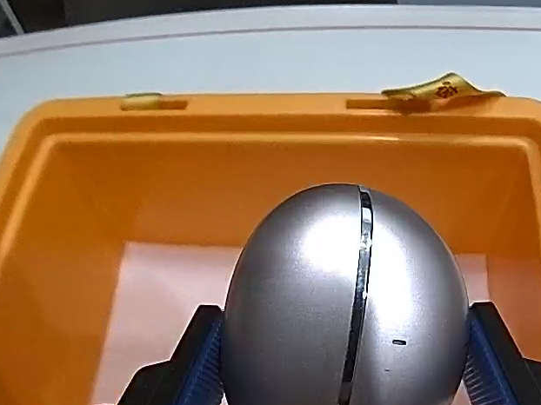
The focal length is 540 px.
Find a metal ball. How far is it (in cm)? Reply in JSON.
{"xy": [343, 337], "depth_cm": 9.6}
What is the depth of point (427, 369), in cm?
9.9
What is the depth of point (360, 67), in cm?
47.4
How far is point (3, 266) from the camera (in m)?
0.230
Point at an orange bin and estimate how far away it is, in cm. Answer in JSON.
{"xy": [116, 215], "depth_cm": 33.3}
